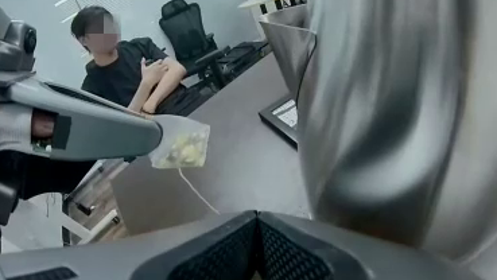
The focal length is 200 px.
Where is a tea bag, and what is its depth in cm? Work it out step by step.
Location: (179, 142)
Opposite edges: (179, 116), (179, 168)
Span in the image = 168 - 116 = 52 px
Actual span ~ 4.2 cm
Depth = focal length * actual span / span in the image = 200 * 4.2 / 52 = 16.2 cm
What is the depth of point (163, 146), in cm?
15.1
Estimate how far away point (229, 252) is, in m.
0.08
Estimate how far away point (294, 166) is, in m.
0.28
